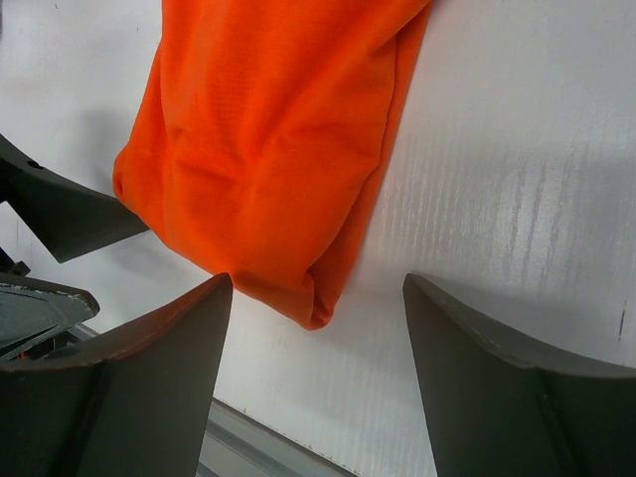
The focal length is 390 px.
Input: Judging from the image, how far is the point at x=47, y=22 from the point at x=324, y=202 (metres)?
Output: Roughly 0.390m
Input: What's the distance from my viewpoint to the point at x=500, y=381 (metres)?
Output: Roughly 0.073m
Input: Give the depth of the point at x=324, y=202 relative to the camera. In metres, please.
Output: Roughly 0.149m
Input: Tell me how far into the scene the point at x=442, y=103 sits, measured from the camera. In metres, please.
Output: Roughly 0.152m
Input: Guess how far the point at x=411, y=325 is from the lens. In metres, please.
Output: Roughly 0.143m
